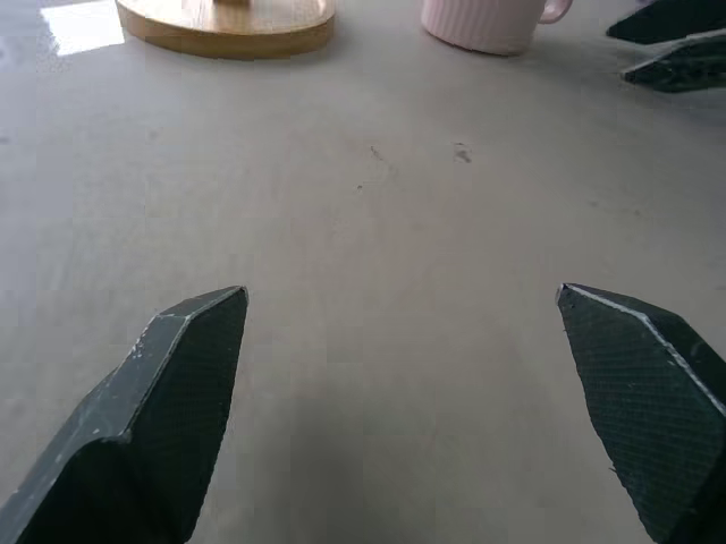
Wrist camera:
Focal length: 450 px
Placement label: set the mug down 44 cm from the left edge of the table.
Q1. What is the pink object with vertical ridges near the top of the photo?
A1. It is a mug with a handle on its right side.

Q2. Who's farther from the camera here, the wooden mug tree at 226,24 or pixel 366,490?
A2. wooden mug tree at 226,24

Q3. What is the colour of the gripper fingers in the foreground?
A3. Black or very dark grey

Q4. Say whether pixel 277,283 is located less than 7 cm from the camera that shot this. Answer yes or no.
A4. no

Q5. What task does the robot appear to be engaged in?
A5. Possibly hanging a mug on a stand

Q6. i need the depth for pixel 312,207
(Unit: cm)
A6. 16.0

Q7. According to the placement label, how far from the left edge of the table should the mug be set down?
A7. The mug should be set down 44 cm from the left edge of the table.

